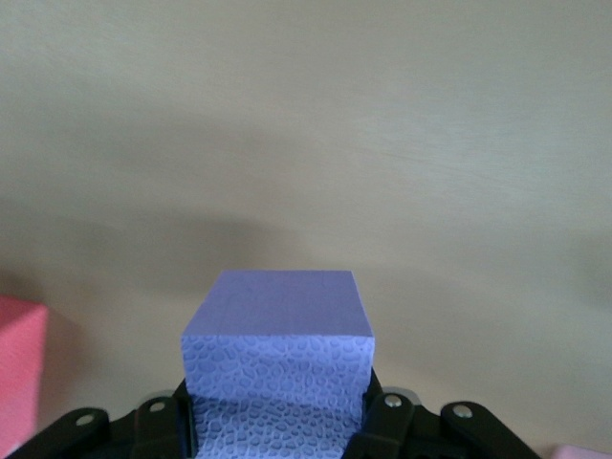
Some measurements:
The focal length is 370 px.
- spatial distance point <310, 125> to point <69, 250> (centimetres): 20
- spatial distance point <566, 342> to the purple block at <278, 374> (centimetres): 28
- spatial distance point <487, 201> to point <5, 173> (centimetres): 34
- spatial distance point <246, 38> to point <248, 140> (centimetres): 6
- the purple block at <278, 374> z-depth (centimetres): 12
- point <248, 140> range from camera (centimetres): 25
